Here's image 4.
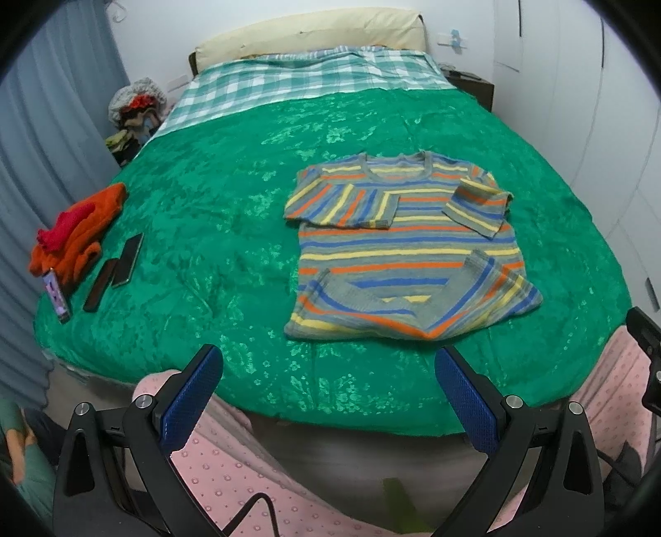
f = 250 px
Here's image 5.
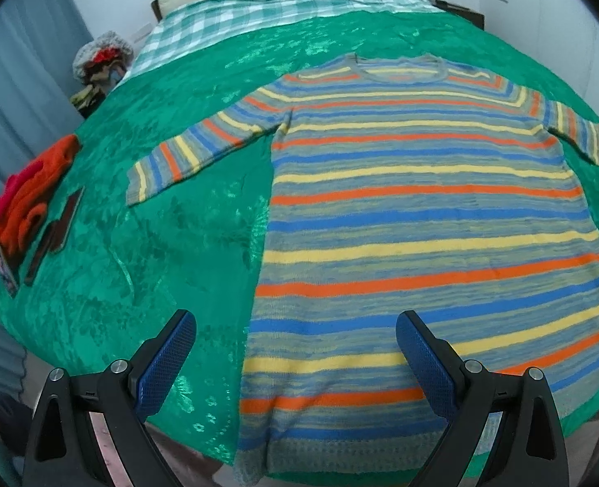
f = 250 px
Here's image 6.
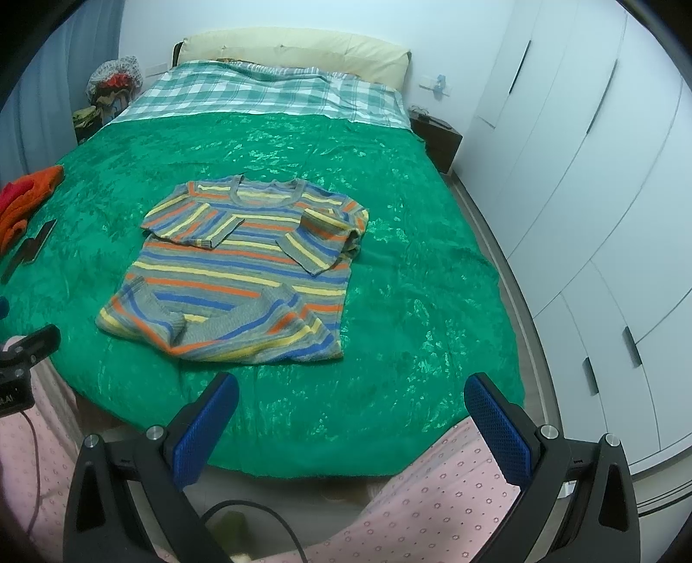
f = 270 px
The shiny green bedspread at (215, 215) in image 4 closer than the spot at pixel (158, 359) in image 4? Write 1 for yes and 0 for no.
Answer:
0
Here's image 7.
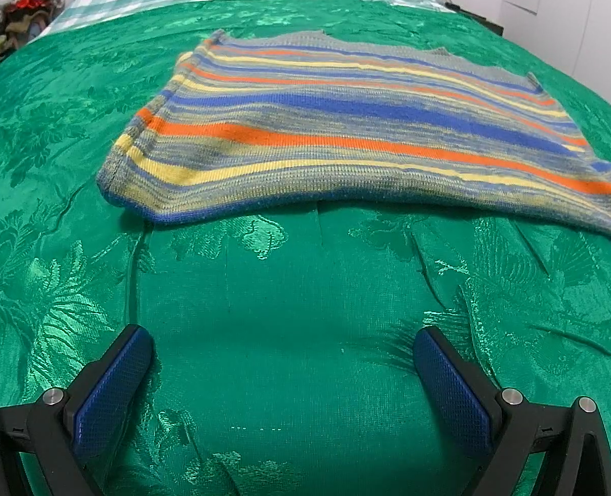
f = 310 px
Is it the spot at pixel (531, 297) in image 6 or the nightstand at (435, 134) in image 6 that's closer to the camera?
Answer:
The spot at pixel (531, 297) in image 6.
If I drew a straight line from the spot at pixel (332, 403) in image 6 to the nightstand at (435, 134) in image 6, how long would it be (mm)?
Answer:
1788 mm.
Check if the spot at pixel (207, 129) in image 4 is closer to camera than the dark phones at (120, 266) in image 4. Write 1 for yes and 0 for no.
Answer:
0
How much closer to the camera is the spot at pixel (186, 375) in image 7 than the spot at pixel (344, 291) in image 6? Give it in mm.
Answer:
307 mm.
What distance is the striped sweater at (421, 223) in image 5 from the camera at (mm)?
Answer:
187 mm.
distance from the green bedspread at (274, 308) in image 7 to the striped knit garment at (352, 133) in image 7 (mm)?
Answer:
108 mm.
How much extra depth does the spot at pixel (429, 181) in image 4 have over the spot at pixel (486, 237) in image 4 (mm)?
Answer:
98 mm.
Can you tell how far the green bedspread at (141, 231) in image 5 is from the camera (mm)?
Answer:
250 mm.
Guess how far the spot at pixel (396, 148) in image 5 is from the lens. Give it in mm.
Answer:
232 mm.
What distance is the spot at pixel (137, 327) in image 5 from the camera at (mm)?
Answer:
186 mm.
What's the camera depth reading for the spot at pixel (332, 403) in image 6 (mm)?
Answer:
295 mm.
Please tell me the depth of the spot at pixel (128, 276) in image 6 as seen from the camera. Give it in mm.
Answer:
316 mm.
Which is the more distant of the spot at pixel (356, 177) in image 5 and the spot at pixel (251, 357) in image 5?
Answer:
The spot at pixel (356, 177) in image 5.
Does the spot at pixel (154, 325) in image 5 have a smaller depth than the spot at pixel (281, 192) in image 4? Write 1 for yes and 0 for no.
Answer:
1
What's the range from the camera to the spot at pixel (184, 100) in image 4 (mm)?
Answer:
1217 mm.
